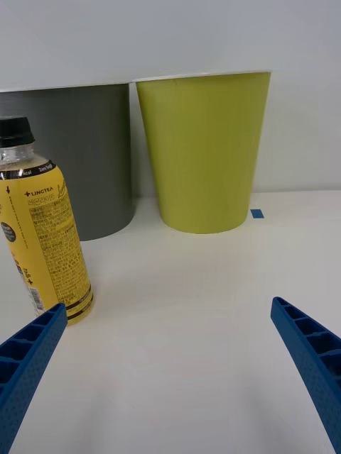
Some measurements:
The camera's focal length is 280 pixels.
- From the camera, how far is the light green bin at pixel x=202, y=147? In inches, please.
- I'd say 14.7 in.
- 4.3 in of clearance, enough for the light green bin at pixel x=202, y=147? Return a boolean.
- False
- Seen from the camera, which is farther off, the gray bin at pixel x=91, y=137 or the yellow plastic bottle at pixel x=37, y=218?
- Farther: the gray bin
